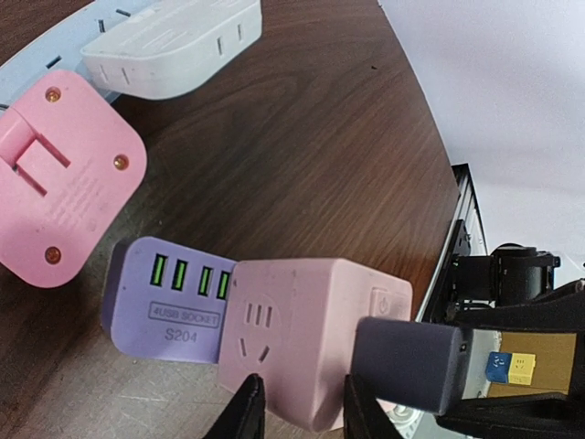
[INFO] the pink plug seen at [74, 159] offset from the fingertips along pointing direction (mm): 20
[INFO] the light blue power strip offset from the fingertips along pointing direction (mm): 62
[INFO] the white plug seen at [161, 54] offset from the fingertips along pointing direction (mm): 25
